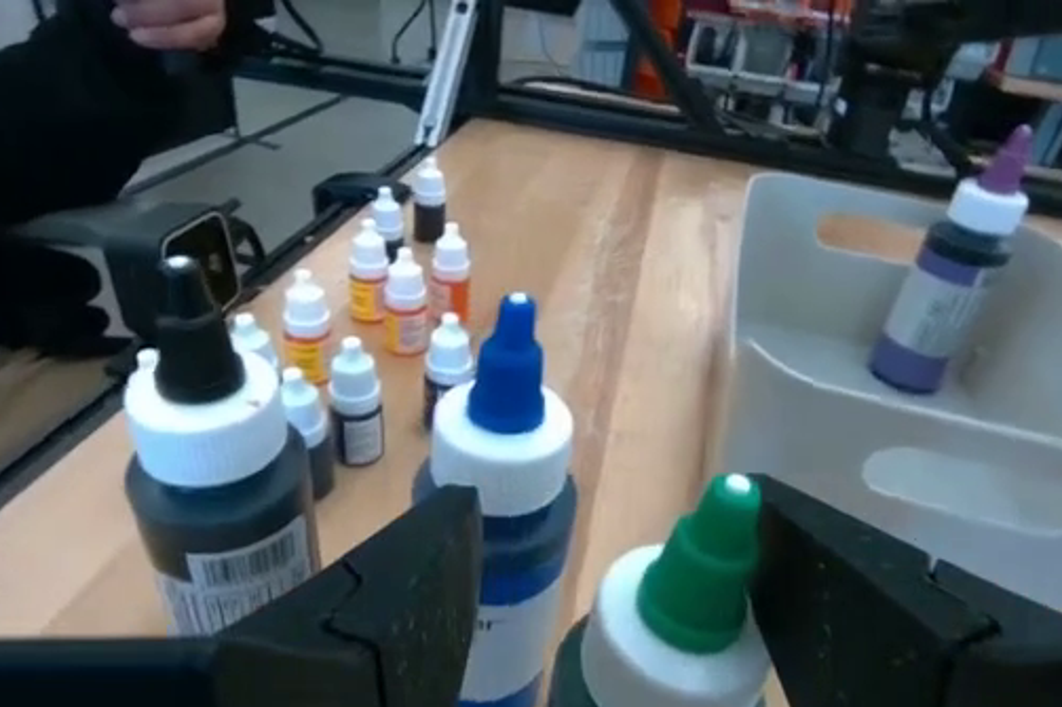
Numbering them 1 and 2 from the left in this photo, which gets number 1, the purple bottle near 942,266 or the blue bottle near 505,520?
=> the blue bottle
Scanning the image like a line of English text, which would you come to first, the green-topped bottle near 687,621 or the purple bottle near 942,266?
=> the green-topped bottle
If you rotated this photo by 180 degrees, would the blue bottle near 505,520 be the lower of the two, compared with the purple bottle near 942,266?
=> no
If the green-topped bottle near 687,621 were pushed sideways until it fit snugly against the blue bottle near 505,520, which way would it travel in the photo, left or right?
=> left
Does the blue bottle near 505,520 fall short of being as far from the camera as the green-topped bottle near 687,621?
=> no
